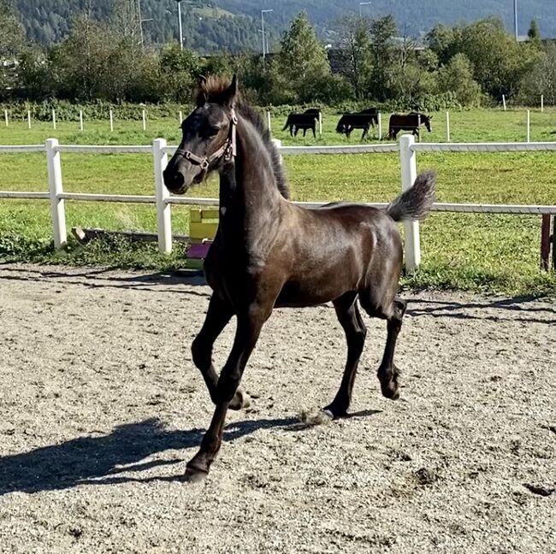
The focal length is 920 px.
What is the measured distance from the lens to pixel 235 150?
466 cm

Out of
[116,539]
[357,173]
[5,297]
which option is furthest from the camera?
[357,173]

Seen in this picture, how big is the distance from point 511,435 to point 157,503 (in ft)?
6.62

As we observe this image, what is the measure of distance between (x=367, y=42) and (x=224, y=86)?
68.3 metres

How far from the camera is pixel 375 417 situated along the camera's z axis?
5.47 m

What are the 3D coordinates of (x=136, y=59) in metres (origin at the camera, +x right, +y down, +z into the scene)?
(-9.60, -14.76, 62.69)

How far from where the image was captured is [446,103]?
53.1 meters

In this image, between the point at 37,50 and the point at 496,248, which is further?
the point at 37,50

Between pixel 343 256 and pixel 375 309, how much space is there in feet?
1.68

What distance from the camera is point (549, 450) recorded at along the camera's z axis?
4.84 m

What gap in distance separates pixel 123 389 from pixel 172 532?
2232 mm

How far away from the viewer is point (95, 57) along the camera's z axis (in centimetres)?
6366

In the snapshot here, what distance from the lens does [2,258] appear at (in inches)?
452

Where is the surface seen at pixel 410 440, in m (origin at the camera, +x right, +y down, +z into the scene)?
(0.72, 0.89, 5.05)

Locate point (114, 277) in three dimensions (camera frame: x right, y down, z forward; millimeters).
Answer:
(-1802, 5, 10172)

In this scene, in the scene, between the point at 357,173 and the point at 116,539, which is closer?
the point at 116,539

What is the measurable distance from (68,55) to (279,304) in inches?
2507

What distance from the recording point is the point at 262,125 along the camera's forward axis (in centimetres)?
488

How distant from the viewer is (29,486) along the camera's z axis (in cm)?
454

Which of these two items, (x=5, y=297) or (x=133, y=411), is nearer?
(x=133, y=411)

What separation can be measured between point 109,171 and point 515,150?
15968mm

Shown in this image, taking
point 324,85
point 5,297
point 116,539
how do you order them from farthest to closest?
point 324,85, point 5,297, point 116,539

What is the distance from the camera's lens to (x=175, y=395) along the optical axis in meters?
5.95
